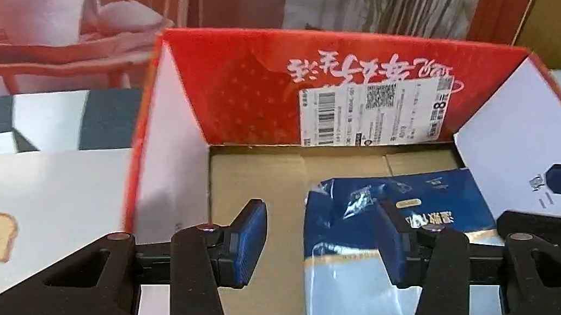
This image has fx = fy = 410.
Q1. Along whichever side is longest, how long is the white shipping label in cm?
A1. About 13.0 centimetres

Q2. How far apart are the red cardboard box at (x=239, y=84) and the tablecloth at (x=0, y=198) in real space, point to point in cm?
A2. About 24.3 centimetres

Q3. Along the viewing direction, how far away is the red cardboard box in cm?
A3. About 29.9 centimetres

